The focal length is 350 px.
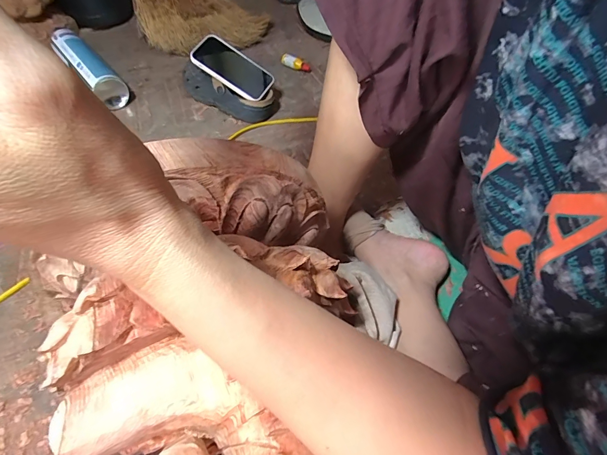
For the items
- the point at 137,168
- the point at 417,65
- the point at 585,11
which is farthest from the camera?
the point at 417,65

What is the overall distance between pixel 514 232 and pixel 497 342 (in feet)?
0.375

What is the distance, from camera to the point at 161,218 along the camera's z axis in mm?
125

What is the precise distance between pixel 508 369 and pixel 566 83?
0.755 ft

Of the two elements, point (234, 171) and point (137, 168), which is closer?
point (137, 168)

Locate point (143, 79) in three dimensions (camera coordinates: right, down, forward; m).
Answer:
(-0.358, -0.330, 0.783)

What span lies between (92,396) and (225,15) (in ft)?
3.081

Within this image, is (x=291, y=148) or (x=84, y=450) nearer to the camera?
(x=84, y=450)

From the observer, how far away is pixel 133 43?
877 millimetres

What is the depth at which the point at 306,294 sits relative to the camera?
23.0 centimetres

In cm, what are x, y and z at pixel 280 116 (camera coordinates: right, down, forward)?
(-4.8, -22.7, 71.9)

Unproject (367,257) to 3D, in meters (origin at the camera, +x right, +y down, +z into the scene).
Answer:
(0.080, 0.039, 0.443)

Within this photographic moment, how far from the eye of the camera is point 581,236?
18.5 centimetres

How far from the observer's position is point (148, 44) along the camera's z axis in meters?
0.870

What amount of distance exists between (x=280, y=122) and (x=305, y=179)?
17.62 inches

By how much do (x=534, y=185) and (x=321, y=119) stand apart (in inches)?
7.98

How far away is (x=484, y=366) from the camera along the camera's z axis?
324mm

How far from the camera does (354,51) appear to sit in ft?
0.873

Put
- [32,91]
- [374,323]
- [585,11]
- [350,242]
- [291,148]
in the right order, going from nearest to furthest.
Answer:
[32,91] < [585,11] < [374,323] < [350,242] < [291,148]

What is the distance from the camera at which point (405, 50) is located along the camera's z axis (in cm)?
26.3

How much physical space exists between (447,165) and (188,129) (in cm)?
51.6

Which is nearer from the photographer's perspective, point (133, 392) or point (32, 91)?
point (32, 91)

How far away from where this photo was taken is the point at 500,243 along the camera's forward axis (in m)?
0.287
